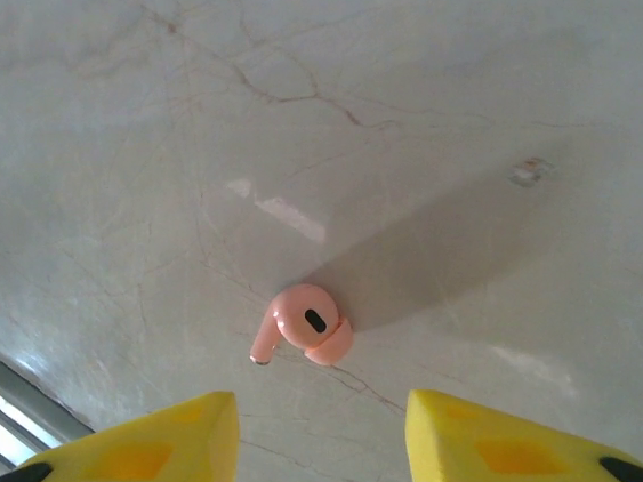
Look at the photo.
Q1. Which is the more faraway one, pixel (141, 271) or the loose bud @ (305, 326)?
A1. Pixel (141, 271).

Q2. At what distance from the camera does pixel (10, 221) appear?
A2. ~14.9 cm.

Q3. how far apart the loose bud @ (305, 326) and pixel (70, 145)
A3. ~8.8 cm.

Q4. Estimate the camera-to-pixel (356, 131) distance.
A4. ~10.1 cm.

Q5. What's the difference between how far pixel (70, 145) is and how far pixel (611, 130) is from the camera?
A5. ~4.5 cm.

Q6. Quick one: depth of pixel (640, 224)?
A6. ~8.9 cm.

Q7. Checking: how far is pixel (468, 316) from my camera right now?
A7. ~10.6 cm.

